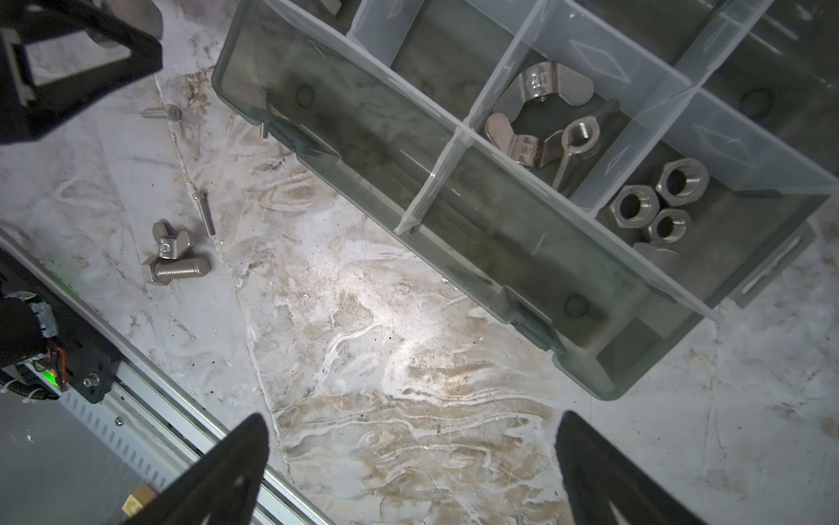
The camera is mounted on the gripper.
fingertips to the containers seen at (363,150):
left by 0.03 m, up by 0.06 m and forward by 0.17 m
required lateral move for the screw seen at (179,271):
left
gripper advance to level with the wing nut seen at (168,236):
0.18 m
L/R of the wing nut seen at (168,236) w.r.t. gripper:
left
